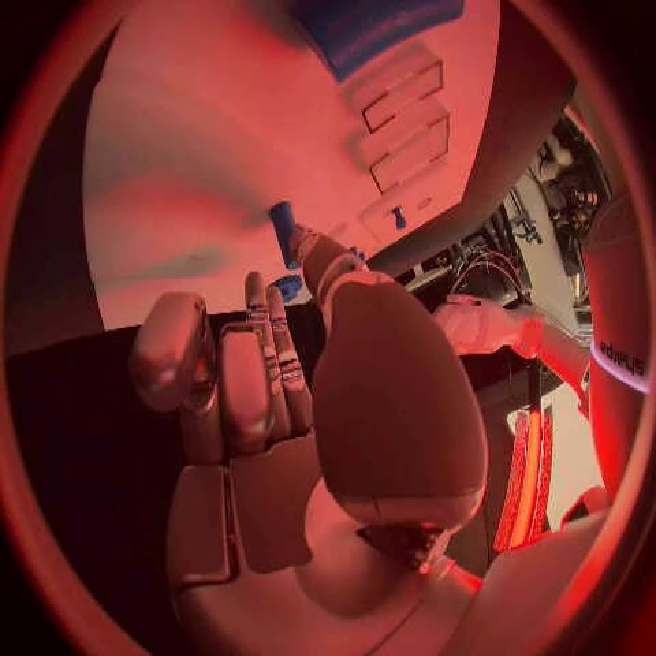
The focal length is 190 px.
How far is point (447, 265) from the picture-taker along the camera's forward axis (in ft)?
4.331

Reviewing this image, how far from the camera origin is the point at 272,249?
0.185 m

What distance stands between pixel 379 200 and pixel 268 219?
0.391 feet

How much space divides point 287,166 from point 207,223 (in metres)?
0.067

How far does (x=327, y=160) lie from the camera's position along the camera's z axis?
0.112m

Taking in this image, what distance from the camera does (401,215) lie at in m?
0.191

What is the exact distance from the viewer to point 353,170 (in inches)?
5.08

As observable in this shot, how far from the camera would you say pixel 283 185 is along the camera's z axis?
117 millimetres

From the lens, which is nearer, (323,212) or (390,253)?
(323,212)

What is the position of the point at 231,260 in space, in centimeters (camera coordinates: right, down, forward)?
(-9.1, -5.3, 16.6)

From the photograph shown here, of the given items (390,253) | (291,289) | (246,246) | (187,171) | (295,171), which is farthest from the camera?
(390,253)

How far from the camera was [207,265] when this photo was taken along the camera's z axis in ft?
0.495

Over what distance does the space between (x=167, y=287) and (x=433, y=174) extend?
0.298 meters

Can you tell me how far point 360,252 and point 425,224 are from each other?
15.1 cm

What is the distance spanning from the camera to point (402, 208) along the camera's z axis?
198 millimetres

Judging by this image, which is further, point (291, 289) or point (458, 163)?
point (291, 289)

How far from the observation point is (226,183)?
0.093 meters

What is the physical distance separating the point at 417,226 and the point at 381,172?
21.9 cm

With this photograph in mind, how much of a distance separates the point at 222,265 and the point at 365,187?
0.154m

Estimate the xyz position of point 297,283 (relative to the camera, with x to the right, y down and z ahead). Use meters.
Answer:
(-0.038, -0.052, 0.268)

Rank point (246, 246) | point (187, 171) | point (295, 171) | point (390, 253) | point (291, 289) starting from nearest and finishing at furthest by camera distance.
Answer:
point (187, 171) → point (295, 171) → point (246, 246) → point (291, 289) → point (390, 253)

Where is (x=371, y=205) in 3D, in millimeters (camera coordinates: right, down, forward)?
(54, -108, 182)

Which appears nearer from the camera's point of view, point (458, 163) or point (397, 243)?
point (458, 163)
